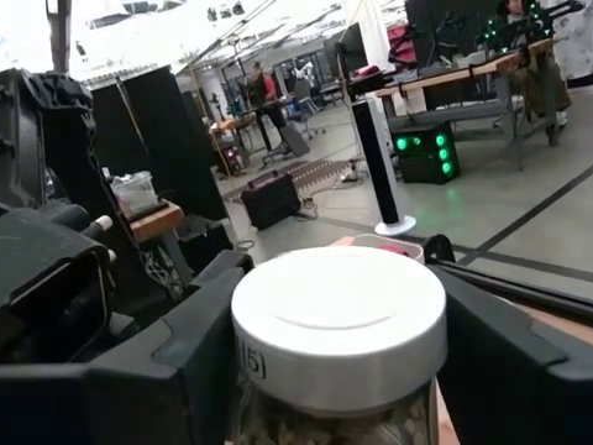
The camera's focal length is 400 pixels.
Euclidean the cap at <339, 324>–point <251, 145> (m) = 5.95
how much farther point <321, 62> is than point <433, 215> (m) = 2.42
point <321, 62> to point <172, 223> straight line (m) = 4.31
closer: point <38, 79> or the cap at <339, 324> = cap at <339, 324>
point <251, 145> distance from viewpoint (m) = 5.88
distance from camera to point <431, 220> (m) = 3.10
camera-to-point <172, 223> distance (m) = 2.08
